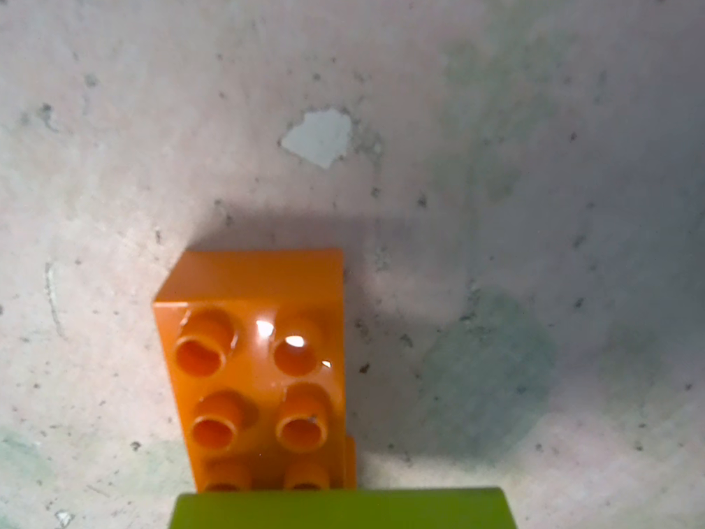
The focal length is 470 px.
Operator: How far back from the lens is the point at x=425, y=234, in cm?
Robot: 9.5 cm
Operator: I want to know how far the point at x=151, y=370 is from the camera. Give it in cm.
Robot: 10.6 cm
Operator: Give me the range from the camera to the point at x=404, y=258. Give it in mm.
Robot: 97 mm
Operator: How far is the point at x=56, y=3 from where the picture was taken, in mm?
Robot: 77 mm
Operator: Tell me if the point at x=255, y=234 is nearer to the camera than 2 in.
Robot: No
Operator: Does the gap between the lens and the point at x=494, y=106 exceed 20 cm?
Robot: No
